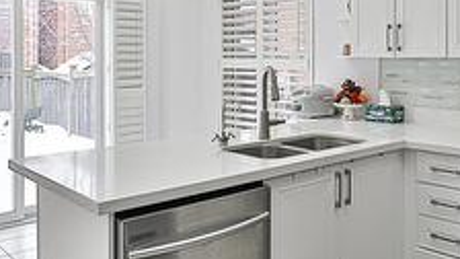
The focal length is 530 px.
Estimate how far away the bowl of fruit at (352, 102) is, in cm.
370.9
